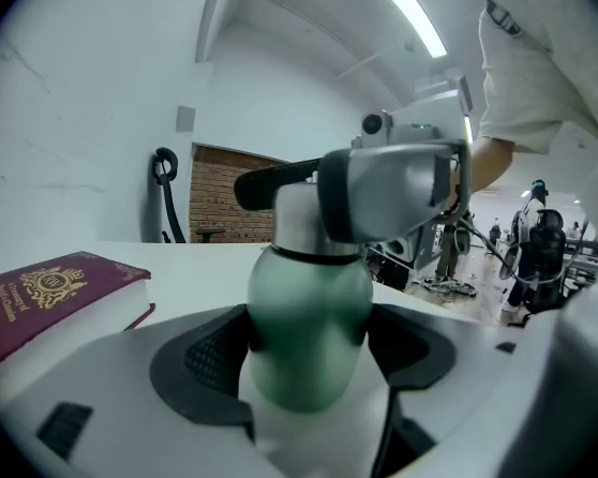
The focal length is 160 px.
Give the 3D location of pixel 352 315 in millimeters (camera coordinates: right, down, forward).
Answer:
(28, 42, 80)

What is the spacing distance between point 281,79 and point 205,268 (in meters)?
2.275

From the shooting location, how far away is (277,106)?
1.516 metres

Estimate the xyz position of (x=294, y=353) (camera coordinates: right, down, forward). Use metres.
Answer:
(-0.004, 0.065, 0.083)

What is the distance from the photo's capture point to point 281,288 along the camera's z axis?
79mm

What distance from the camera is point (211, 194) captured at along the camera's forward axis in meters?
1.563

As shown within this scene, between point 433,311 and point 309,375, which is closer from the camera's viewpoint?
point 309,375

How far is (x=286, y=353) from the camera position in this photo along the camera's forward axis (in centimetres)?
8.4

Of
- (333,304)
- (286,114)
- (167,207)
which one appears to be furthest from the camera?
(286,114)

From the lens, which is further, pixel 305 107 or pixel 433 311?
pixel 305 107

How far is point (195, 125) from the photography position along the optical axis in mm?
1174

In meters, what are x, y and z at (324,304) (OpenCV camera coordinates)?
(0.012, 0.032, 0.075)

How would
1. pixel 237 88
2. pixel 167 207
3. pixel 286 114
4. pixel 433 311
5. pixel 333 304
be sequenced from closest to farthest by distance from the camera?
pixel 333 304
pixel 433 311
pixel 167 207
pixel 237 88
pixel 286 114

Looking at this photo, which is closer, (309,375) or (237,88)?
(309,375)

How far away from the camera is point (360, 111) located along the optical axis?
7.225 feet

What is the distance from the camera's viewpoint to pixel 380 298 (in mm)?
239

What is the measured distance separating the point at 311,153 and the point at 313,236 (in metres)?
2.124

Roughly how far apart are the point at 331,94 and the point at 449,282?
11.230 ft

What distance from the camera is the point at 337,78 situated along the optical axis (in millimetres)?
1819

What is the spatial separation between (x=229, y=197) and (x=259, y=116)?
951mm

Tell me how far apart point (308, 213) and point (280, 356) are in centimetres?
8.5

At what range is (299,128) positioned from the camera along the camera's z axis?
172.4cm

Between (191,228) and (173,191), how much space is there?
47.2cm
